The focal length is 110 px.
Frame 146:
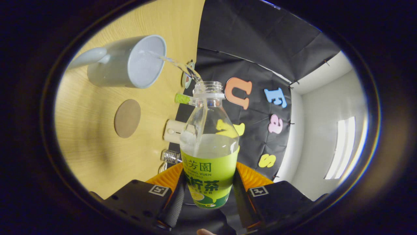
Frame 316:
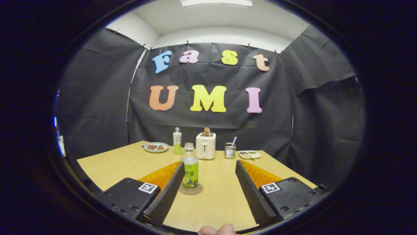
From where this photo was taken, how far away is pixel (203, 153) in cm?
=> Approx. 61.5 centimetres.
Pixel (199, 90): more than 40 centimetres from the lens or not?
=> Yes.
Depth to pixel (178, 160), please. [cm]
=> Approx. 57.4 centimetres.
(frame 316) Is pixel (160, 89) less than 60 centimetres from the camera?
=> No.
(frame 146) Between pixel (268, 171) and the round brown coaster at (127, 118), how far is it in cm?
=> Approx. 139.2 centimetres.
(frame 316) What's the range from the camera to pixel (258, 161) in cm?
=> Approx. 54.3 centimetres.
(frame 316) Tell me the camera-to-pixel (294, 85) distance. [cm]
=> Approx. 74.6 centimetres.
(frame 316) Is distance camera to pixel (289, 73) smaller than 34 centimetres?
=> No.
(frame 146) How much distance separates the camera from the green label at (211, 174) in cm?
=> Approx. 8.8 centimetres.
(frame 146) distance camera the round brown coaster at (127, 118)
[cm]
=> Approx. 23.3 centimetres.
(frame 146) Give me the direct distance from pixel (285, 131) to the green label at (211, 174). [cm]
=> Approx. 135.3 centimetres.
